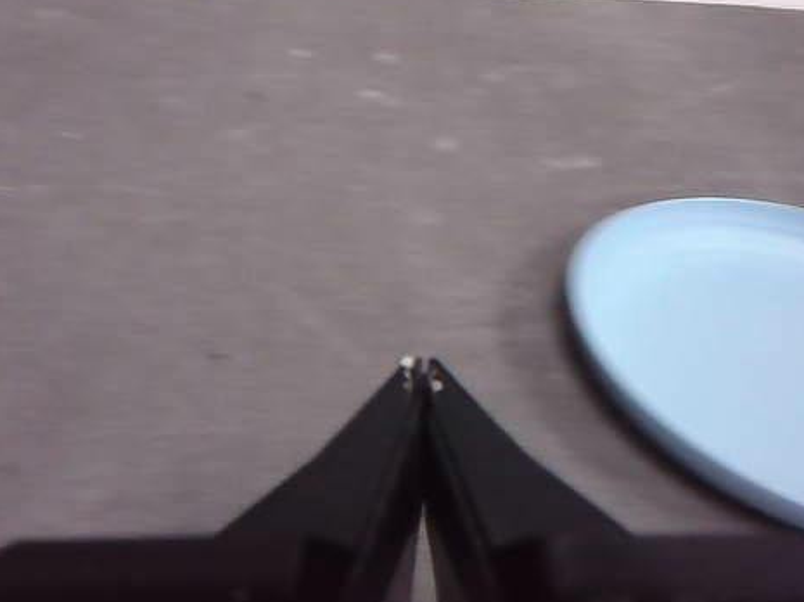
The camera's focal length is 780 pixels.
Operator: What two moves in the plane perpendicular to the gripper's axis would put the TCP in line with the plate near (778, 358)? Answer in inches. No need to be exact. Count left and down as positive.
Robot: [-6, 4]
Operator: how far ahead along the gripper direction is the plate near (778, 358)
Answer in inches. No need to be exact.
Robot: 7
